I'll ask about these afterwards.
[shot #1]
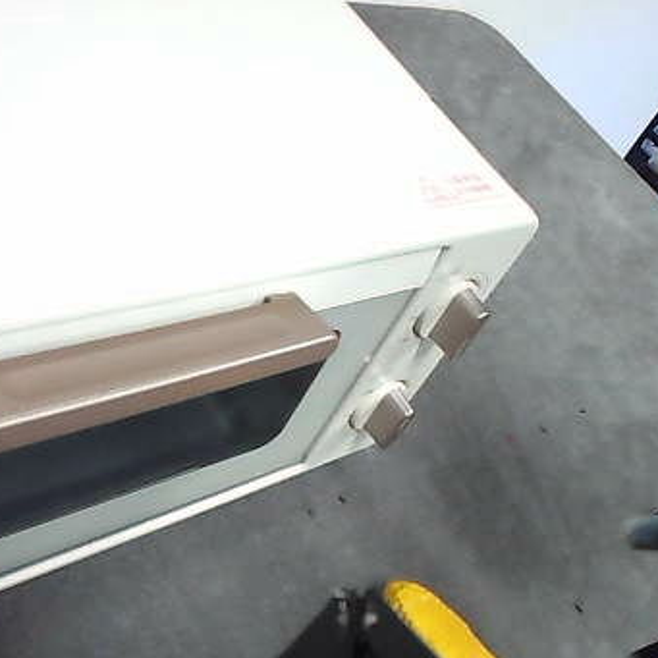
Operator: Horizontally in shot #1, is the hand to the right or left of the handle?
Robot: right
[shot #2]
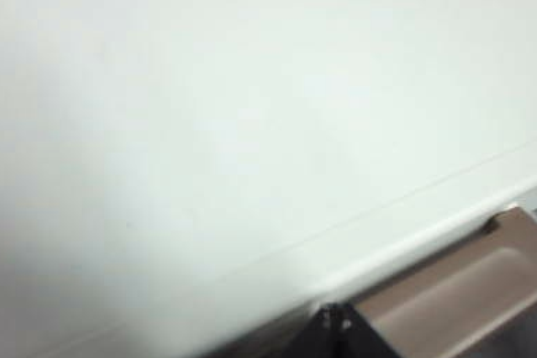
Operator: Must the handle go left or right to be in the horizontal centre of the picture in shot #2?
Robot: left
